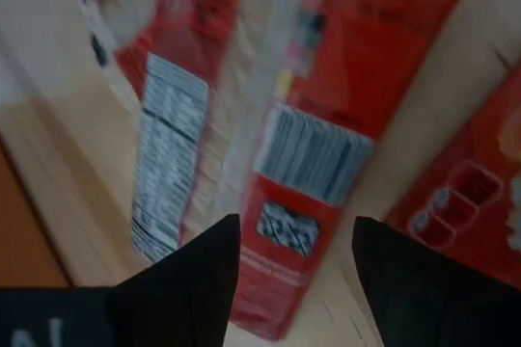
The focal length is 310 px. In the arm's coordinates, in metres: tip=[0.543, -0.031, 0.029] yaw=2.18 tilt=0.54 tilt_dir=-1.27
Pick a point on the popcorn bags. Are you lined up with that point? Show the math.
Popcorn bags: pixel (311, 145)
Where the gripper would land: (314, 221)
Gap right in the image ≈ 0.000 m
Gap up in the image ≈ 0.029 m
Image right, in the arm's axes = (cos(yaw), sin(yaw)) = (cos(2.18), sin(2.18)) = (-0.572, 0.820)
Image up, in the arm's axes = (-sin(yaw), cos(yaw)) = (-0.820, -0.572)
Move = gap right · image right + gap up · image up = 0.000 · (-0.572, 0.820) + 0.029 · (-0.820, -0.572) = (-0.024, -0.017) m
Target = tip + move = (0.543, -0.031) + (-0.024, -0.017) = (0.519, -0.048) m
Length of the move = √((-0.024)² + (-0.017)²) = 0.029 m
Lined up (within 0.02 m)? 0.029 ≥ 0.02, so no
